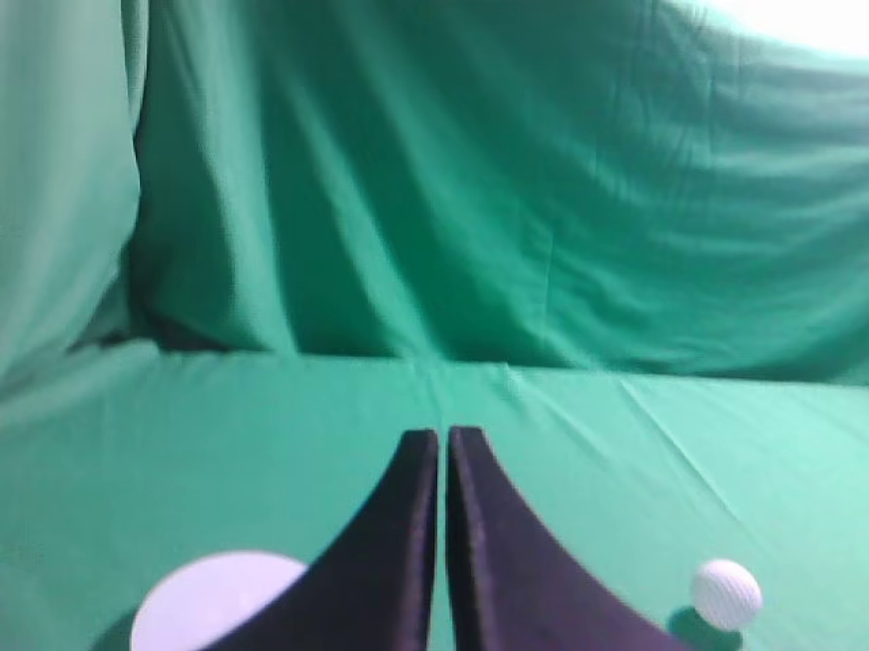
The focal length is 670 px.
Input: Ignoring left-right and up-down, how far ahead of the fingers along the tool axis is the white round plate at column 212, row 604? Roughly is fine. Use a full sentence.
Output: The approach-axis offset between the TCP and the white round plate at column 212, row 604 is 19 cm.
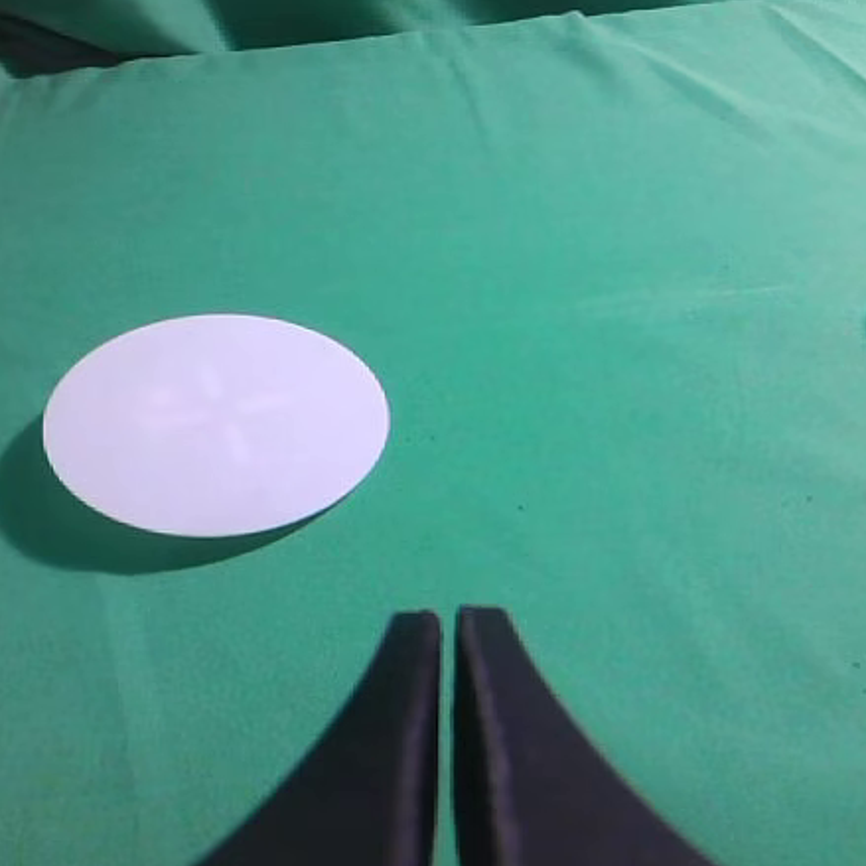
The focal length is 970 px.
Input: Ignoring left-right and up-down, how far ahead of the fingers along the tool axis is the flat white round plate at column 214, row 425? Roughly is fine. Use a full sentence.
Output: The approach-axis offset between the TCP and the flat white round plate at column 214, row 425 is 22 cm.
